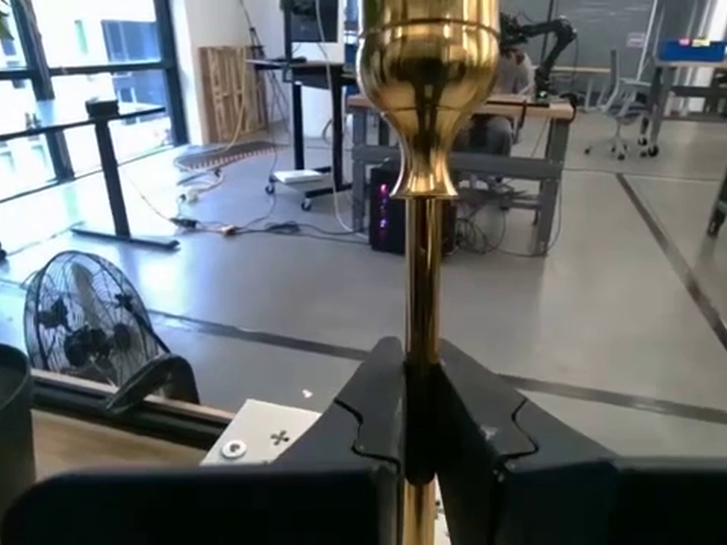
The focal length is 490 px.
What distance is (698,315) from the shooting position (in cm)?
230.8

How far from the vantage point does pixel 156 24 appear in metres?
4.894

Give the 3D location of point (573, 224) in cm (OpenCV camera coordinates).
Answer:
(147.4, -33.5, 340.8)

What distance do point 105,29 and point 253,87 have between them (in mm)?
1801

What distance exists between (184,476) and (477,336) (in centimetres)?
216.2

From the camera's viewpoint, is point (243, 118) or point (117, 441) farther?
point (243, 118)

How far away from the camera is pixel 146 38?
15.750 ft

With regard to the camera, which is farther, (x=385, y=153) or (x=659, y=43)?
(x=659, y=43)

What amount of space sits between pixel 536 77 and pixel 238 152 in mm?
3156

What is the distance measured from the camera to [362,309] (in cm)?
230.3

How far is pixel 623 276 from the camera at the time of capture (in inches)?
105.73

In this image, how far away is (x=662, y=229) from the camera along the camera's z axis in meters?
3.340

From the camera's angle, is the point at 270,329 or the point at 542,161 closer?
the point at 270,329

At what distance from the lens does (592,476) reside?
3.9cm

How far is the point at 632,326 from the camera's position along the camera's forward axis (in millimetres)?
2216

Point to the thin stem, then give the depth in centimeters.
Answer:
(418, 326), 9.2 centimeters

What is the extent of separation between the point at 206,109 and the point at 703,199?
189.97 inches

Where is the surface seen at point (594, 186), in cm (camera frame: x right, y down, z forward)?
(200.6, -74.2, 420.2)
